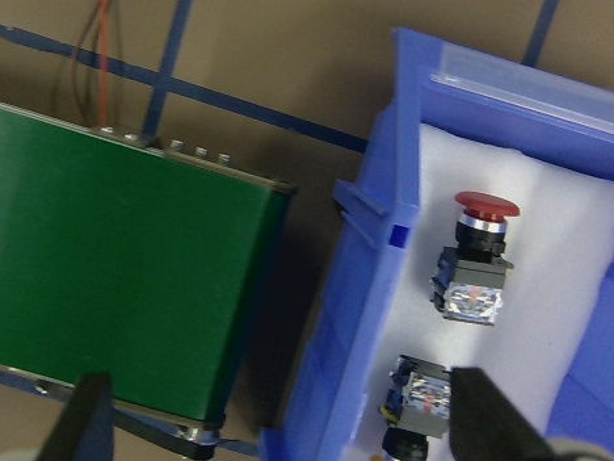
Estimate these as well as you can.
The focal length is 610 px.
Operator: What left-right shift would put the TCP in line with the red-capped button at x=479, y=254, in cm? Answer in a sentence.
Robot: The lateral shift required before the jaws line up with the red-capped button at x=479, y=254 is 14.1 centimetres to the right.
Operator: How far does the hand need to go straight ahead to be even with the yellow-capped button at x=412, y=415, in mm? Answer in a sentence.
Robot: Along the tool axis, the yellow-capped button at x=412, y=415 sits beyond the tool tip by 216 millimetres.
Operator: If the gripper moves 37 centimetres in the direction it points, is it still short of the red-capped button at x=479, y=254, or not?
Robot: nope
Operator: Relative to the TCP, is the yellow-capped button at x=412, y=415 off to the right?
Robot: yep
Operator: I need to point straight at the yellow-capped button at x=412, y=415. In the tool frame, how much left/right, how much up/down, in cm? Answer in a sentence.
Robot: To center the yellow-capped button at x=412, y=415 on the tool axis, the gripper moves 10.2 centimetres to the right and 12.4 centimetres down.
